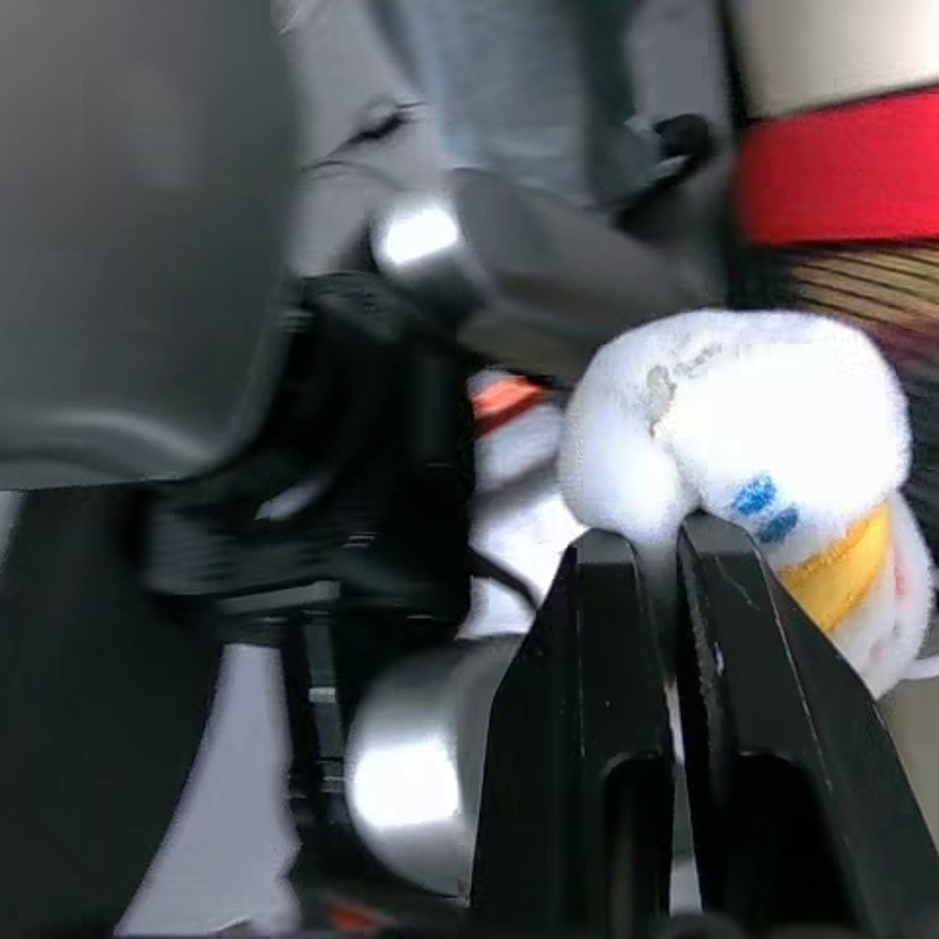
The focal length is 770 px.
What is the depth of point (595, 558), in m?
0.085
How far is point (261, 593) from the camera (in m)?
0.239
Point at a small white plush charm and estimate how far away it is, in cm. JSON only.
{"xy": [740, 460], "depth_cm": 9.4}
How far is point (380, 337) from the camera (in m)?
0.254
